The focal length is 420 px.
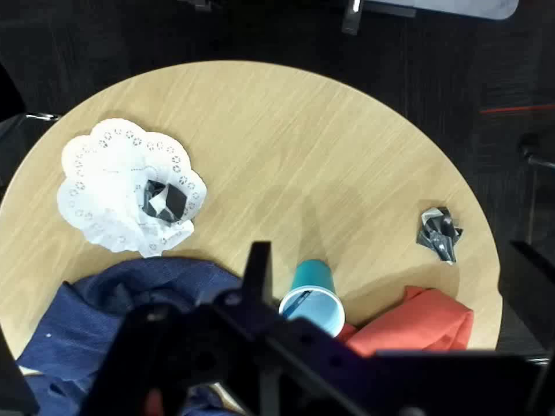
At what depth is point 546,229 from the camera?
158.6 cm

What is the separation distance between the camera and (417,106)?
147.9 cm

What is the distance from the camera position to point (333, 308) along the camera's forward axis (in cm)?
64.5

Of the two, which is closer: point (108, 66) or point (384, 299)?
point (384, 299)

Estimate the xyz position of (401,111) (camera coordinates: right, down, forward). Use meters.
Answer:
(0.443, -0.344, 1.490)

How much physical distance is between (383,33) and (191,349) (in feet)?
4.89

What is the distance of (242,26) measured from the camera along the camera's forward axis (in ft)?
4.72

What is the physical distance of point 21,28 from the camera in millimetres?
1502

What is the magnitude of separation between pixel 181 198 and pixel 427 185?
0.39 metres

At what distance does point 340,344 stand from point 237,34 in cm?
150.1

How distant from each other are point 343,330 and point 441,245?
22.5 centimetres

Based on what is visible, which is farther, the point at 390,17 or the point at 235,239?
the point at 390,17

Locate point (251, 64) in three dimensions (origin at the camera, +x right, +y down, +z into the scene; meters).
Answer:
(-0.036, -0.208, 0.619)

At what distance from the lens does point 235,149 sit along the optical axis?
66.6 centimetres

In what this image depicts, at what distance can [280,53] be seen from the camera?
4.790ft

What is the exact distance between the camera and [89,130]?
2.222ft

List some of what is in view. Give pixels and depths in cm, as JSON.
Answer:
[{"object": "crumpled navy cloth", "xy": [77, 323], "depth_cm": 71.5}, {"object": "crumpled orange-red cloth", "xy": [417, 323], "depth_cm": 65.2}]

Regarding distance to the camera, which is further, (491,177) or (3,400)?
(491,177)
